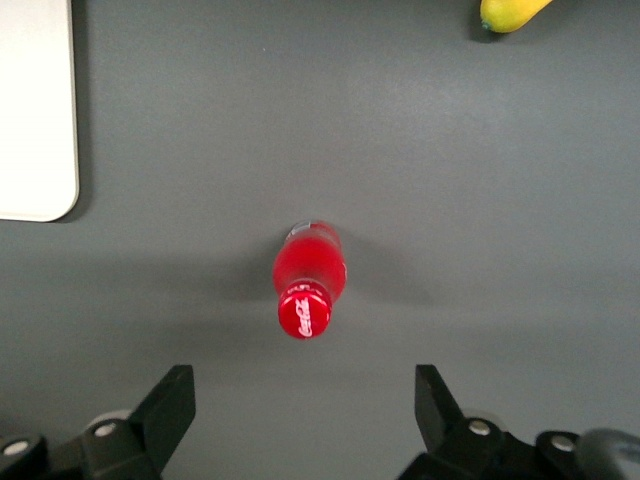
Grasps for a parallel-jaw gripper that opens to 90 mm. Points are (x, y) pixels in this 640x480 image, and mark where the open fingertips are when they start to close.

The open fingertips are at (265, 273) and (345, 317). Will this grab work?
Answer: Yes

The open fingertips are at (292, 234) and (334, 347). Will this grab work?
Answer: Yes

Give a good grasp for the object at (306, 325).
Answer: [[263, 282], [350, 299]]

